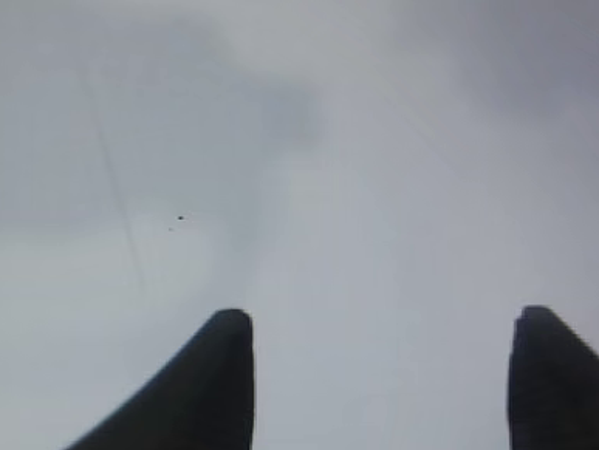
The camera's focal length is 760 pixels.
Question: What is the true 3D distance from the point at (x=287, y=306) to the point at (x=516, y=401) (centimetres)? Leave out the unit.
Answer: 13.7

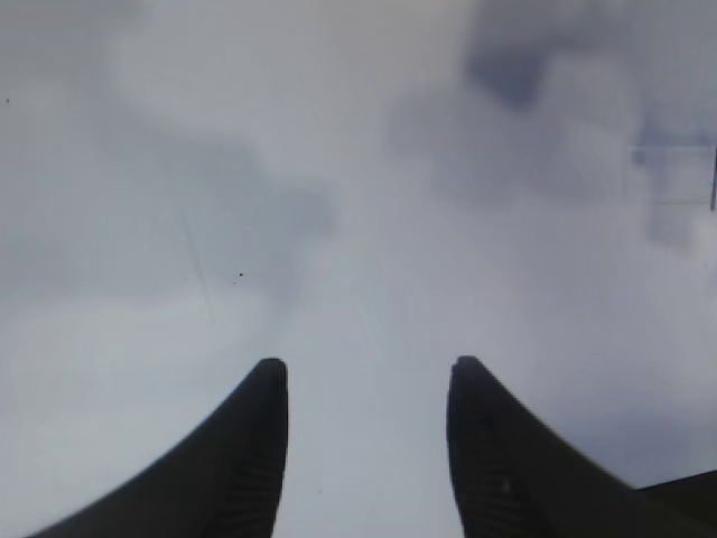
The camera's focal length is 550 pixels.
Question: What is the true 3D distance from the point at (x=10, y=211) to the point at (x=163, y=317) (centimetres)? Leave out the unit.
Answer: 7.1

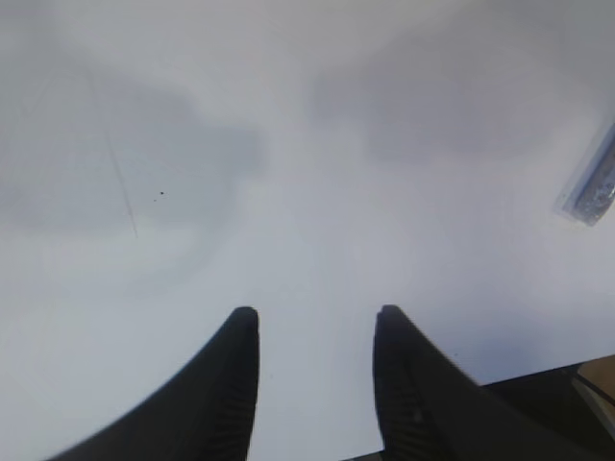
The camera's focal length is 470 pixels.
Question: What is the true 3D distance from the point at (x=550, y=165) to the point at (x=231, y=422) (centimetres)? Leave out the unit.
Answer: 21.1

